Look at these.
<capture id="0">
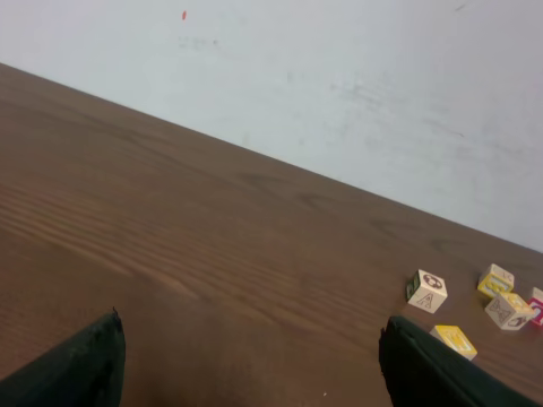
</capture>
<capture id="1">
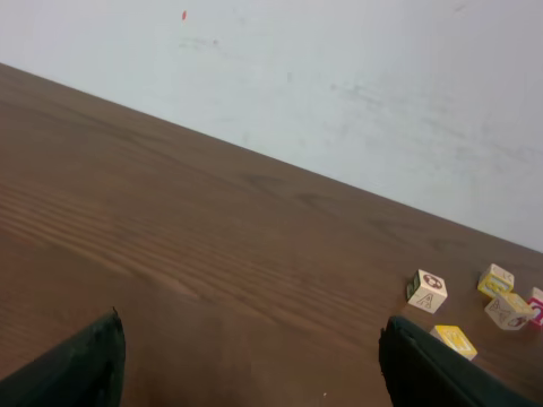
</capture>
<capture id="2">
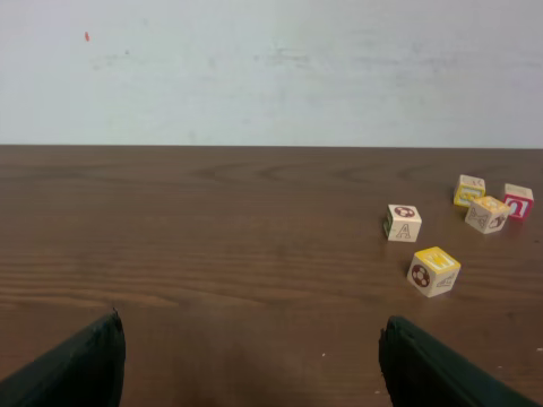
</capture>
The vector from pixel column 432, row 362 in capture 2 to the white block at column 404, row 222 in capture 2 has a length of 344 millimeters.
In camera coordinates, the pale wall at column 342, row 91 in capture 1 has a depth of 549 millimeters.
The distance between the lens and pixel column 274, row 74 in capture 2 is 558 millimeters.
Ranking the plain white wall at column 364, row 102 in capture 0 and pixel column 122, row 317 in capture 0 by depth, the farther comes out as the plain white wall at column 364, row 102 in capture 0.
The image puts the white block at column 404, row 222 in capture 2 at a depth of 398 millimeters.
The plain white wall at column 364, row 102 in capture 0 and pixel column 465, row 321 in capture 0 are 323 millimeters apart.
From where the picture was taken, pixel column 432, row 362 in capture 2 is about 72 millimeters away.
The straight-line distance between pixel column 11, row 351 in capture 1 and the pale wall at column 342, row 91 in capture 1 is 496 millimeters.
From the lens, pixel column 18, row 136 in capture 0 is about 426 millimeters away.
